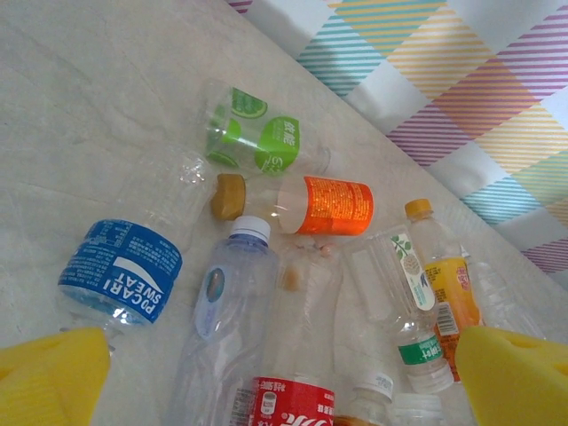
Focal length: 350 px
**Question:** With left and right reversed by mistake, which of the yellow-labelled bottle at pixel (x=448, y=284) or the blue-labelled bottle at pixel (x=120, y=271) would be picked as 'the one on the left'?
**Answer:** The yellow-labelled bottle

**Question:** If the robot finishes with the blue-labelled bottle at pixel (x=120, y=271) and moves on to the red-labelled bottle at pixel (x=297, y=404), is its sideways motion in the image to the left or right?
**Answer:** Right

**Question:** If the yellow-labelled bottle at pixel (x=448, y=284) were knocked directly away from the red-labelled bottle at pixel (x=297, y=404), would it slide toward the left or right edge of the picture?
**Answer:** Right

**Question:** If this photo were flipped upside down, would the yellow-labelled bottle at pixel (x=448, y=284) appear below the red-labelled bottle at pixel (x=297, y=404)?
**Answer:** Yes

